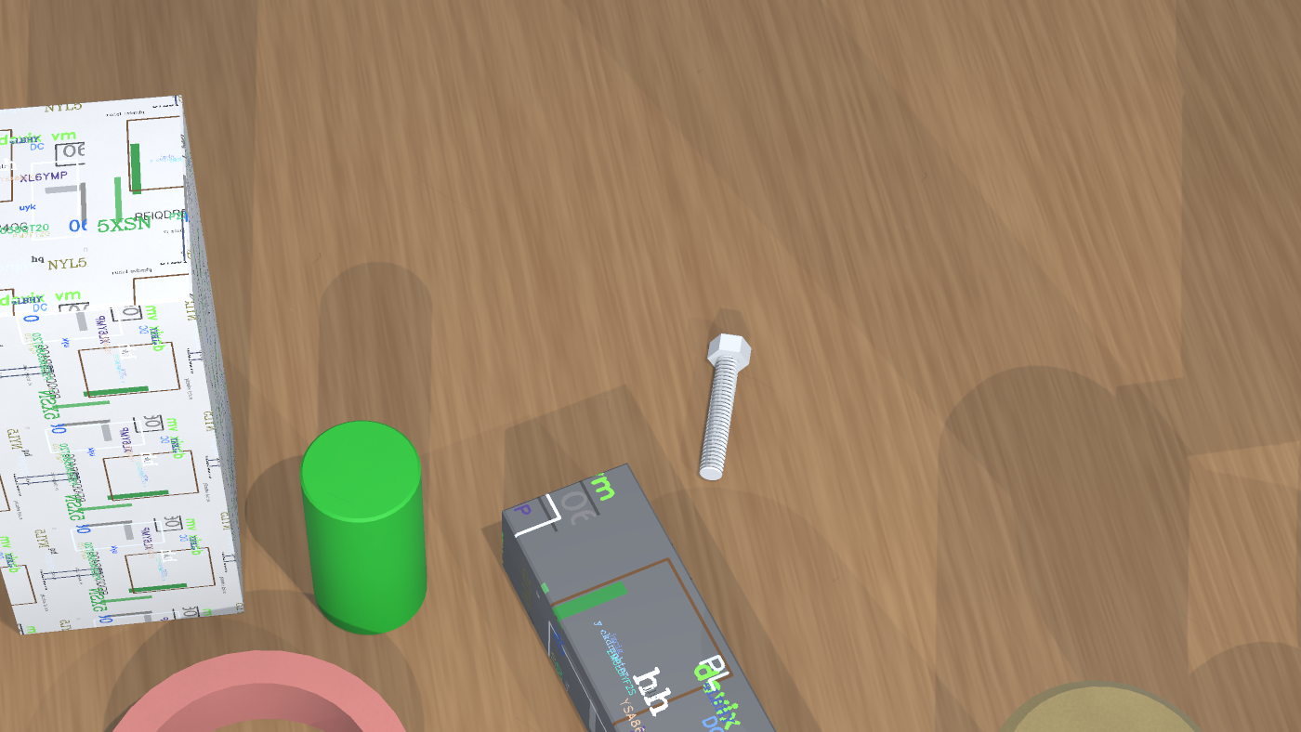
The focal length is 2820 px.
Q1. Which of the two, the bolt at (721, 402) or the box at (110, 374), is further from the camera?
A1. bolt

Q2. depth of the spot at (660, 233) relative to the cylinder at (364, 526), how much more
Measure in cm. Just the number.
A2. 15.2

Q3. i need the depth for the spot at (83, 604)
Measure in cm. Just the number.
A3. 89.4

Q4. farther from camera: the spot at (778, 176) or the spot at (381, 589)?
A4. spot at (778, 176)

